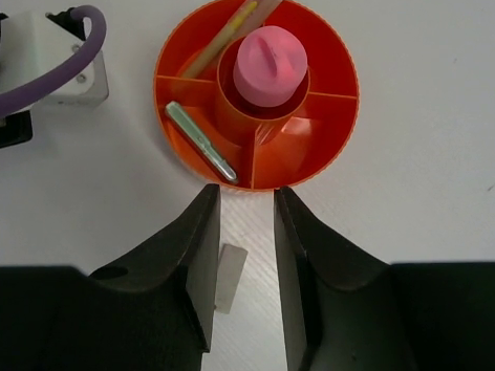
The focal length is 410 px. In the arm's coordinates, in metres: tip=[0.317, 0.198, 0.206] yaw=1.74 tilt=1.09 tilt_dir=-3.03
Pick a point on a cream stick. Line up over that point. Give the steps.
Cream stick: pixel (231, 24)
Spot straight below the gripper: (219, 215)
Offset right in the image: about 0.003 m
Offset up in the image: about 0.140 m
Image right, in the arm's axes = (cos(yaw), sin(yaw)) = (cos(1.74), sin(1.74)) = (-0.168, 0.986)
Image up, in the arm's axes = (-sin(yaw), cos(yaw)) = (-0.986, -0.168)
Move = offset right * image right + offset up * image up = 0.003 * (-0.168, 0.986) + 0.140 * (-0.986, -0.168) = (-0.139, -0.021) m
Goal = tip + move = (0.317, 0.198) + (-0.139, -0.021) = (0.178, 0.177) m
Length of the move = sqrt((-0.139)^2 + (-0.021)^2) = 0.141 m
Lined up already (within 0.02 m)? 0.141 >= 0.02, so no
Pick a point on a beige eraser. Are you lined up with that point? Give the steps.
Beige eraser: pixel (234, 270)
Spot straight below the gripper: (219, 215)
Offset right in the image: about 0.012 m
Offset up in the image: about -0.046 m
Image right, in the arm's axes = (cos(yaw), sin(yaw)) = (cos(1.74), sin(1.74)) = (-0.168, 0.986)
Image up, in the arm's axes = (-sin(yaw), cos(yaw)) = (-0.986, -0.168)
Move = offset right * image right + offset up * image up = 0.012 * (-0.168, 0.986) + (-0.046) * (-0.986, -0.168) = (0.043, 0.020) m
Goal = tip + move = (0.317, 0.198) + (0.043, 0.020) = (0.360, 0.218) m
Length of the move = sqrt(0.043^2 + 0.020^2) = 0.047 m
Lined up (within 0.02 m)? 0.047 >= 0.02, so no
